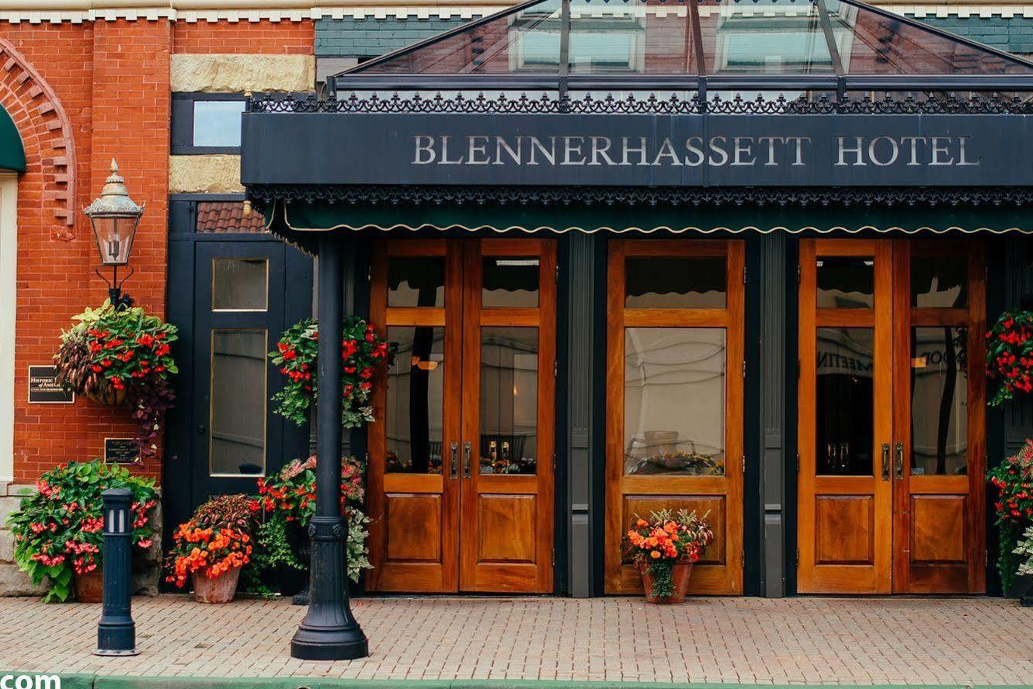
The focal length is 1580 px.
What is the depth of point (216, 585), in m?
12.133
